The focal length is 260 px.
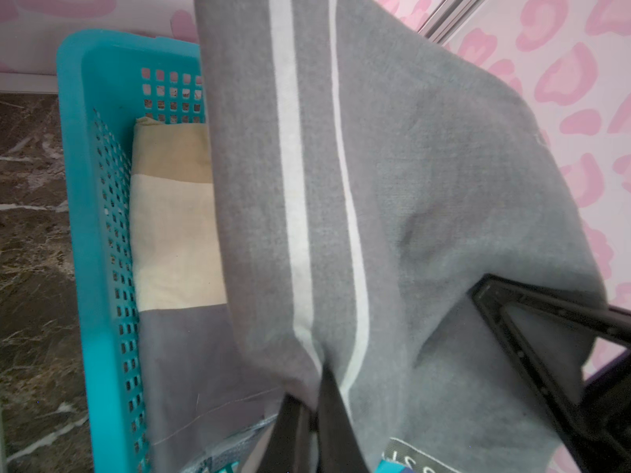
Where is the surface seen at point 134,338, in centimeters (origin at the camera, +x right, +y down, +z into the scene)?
(-12.0, 6.3, 17.5)

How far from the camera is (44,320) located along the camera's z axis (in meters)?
0.208

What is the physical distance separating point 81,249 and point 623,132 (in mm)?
546

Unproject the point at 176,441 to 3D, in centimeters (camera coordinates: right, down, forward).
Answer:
(-8.9, 12.3, 16.9)

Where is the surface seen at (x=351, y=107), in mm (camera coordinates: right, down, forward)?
(14, -49, 107)

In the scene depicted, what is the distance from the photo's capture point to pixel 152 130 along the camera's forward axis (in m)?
0.237

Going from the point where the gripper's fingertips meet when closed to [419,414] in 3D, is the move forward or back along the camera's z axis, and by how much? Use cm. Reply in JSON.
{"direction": "forward", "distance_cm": 5.6}

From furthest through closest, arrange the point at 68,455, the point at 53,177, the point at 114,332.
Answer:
the point at 53,177, the point at 68,455, the point at 114,332

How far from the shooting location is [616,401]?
0.342 ft

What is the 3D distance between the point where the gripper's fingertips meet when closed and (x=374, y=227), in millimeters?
63

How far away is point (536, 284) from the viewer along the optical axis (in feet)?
0.450

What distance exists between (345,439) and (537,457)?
146 millimetres

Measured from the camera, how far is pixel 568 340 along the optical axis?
0.402 ft

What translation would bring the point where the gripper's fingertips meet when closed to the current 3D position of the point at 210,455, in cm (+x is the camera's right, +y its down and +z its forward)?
(-7.2, 9.1, 8.7)

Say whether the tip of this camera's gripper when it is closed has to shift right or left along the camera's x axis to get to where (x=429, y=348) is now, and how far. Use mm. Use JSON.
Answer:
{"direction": "right", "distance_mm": 64}

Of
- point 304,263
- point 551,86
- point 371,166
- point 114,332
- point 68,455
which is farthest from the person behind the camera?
point 551,86

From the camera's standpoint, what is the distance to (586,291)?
0.422 ft

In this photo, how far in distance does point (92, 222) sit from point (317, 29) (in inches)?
6.14

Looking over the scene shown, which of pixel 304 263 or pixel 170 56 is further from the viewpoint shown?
pixel 170 56

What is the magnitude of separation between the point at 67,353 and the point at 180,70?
0.764ft

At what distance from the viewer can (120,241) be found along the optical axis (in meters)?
0.188

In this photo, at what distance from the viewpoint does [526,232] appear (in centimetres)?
13.2

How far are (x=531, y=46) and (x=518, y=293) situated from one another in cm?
40.6

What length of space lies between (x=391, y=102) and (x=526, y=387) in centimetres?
15.1

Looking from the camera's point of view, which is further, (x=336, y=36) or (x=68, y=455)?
(x=68, y=455)

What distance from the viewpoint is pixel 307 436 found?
64 millimetres
